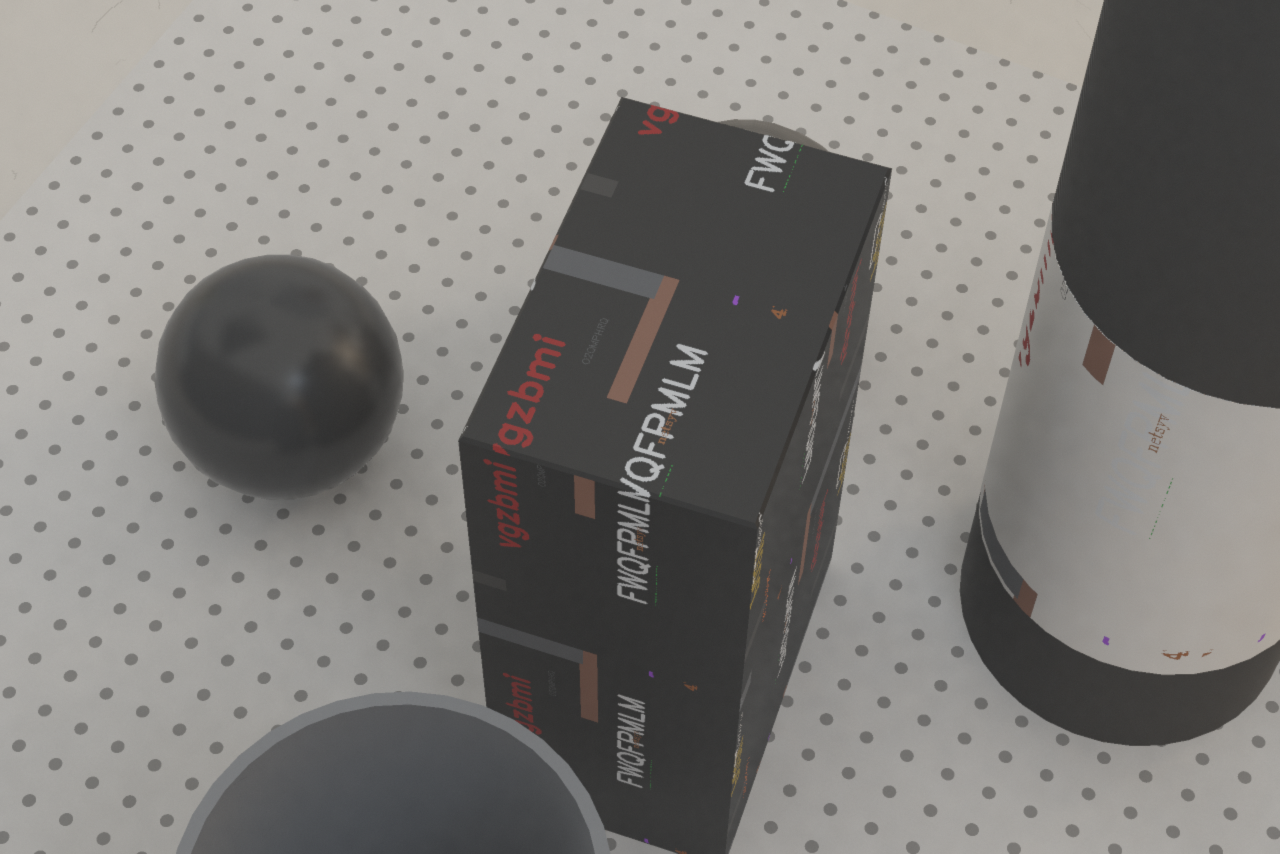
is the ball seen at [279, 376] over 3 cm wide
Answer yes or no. Yes
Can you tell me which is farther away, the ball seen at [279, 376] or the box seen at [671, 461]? The ball is more distant.
